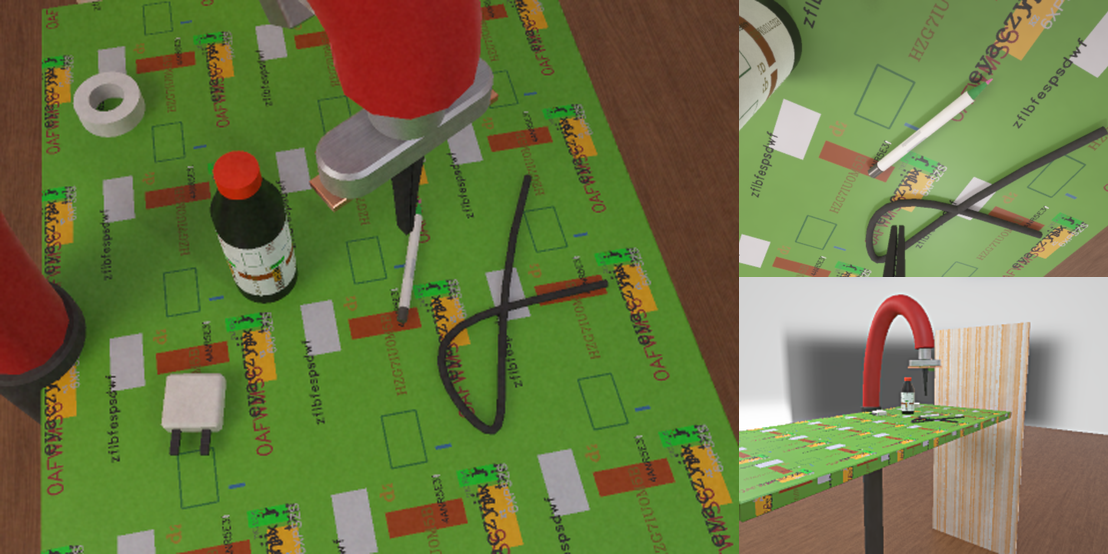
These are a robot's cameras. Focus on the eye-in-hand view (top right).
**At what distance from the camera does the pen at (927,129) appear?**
~207 millimetres.

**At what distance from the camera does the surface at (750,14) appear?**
~139 millimetres.

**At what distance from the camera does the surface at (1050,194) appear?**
~257 millimetres.

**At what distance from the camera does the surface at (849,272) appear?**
~308 millimetres.

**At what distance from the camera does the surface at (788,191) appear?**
~244 millimetres.

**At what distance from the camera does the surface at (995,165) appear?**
~237 millimetres.

